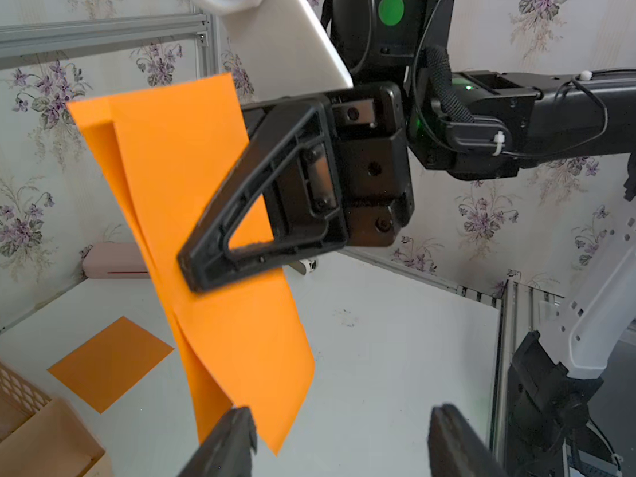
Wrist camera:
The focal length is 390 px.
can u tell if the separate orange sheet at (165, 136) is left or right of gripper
left
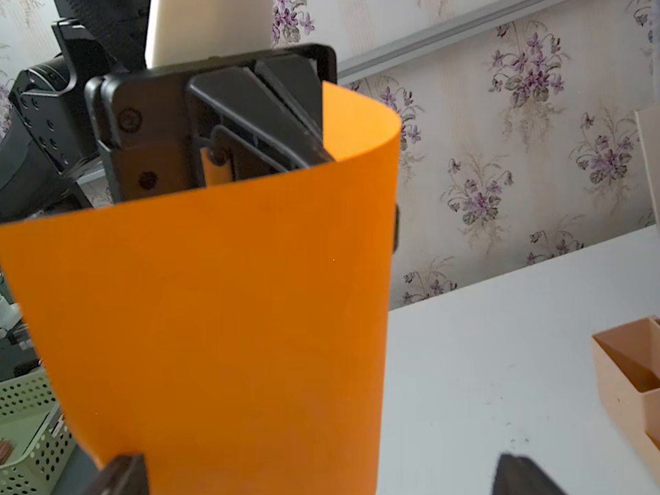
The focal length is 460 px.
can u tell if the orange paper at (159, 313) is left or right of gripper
left
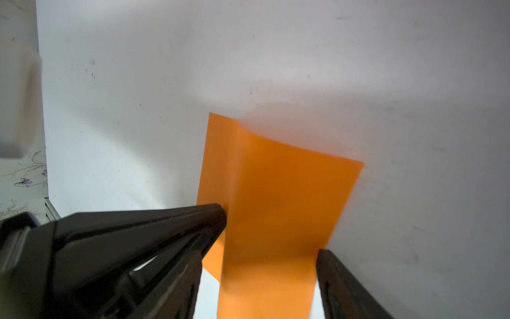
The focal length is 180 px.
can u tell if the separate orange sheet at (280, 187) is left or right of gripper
right
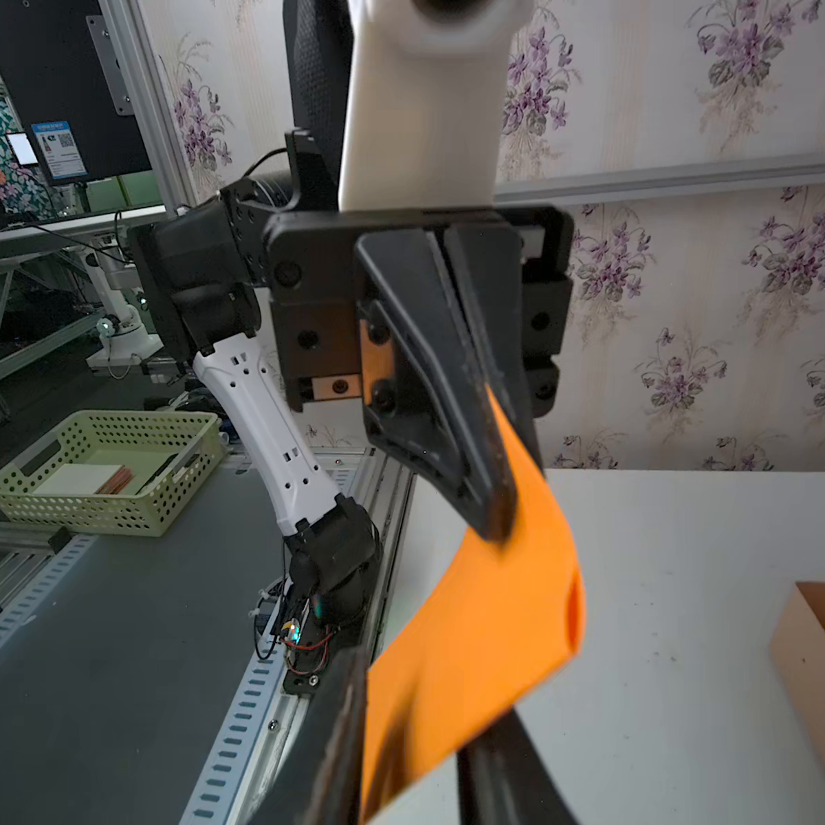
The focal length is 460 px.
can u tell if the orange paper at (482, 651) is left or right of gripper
right
